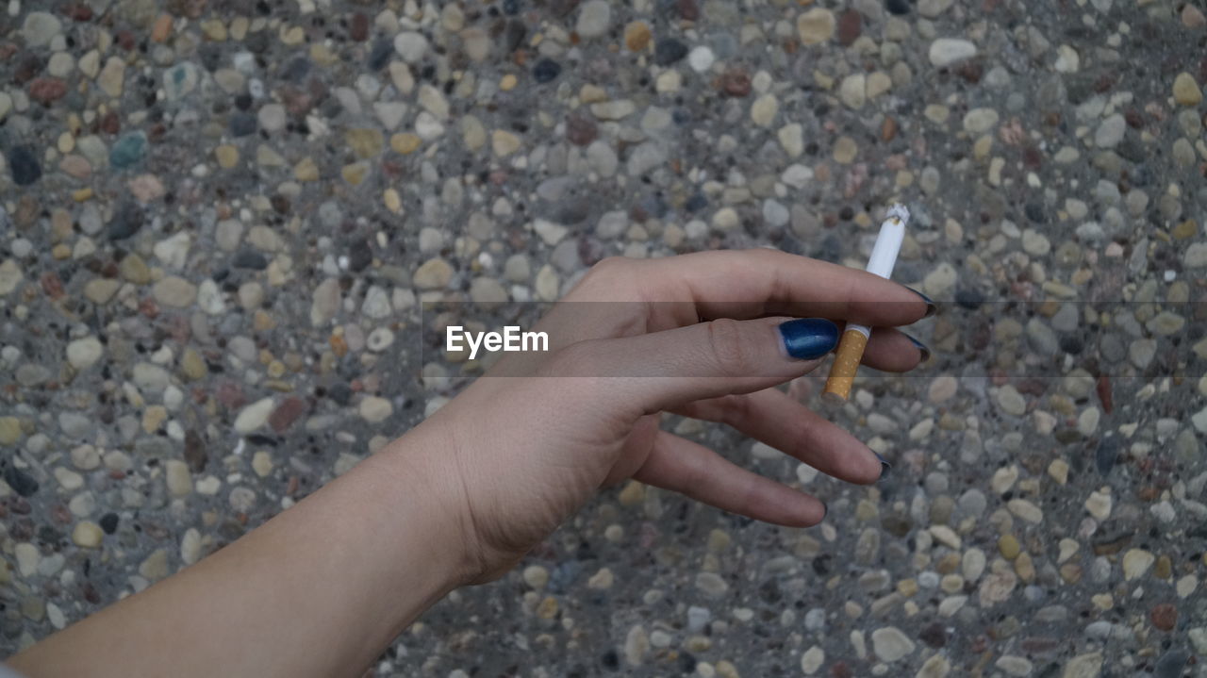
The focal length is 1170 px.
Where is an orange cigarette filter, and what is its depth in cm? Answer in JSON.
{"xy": [845, 366], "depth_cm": 38.4}
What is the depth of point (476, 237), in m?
0.448
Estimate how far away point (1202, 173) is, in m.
0.443
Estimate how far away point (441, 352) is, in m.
0.448
